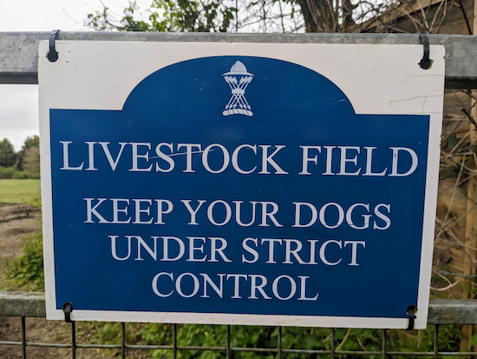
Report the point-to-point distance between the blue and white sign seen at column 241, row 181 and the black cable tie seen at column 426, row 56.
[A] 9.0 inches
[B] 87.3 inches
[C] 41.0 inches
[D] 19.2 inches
A
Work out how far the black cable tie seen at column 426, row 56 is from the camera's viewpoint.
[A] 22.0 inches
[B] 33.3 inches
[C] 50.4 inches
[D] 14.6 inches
D
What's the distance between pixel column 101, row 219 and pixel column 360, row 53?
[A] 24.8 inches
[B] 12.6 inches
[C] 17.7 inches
B
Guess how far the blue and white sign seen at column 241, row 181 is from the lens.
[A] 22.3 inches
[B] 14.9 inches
B
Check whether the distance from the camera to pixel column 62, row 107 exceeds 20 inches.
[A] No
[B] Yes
A
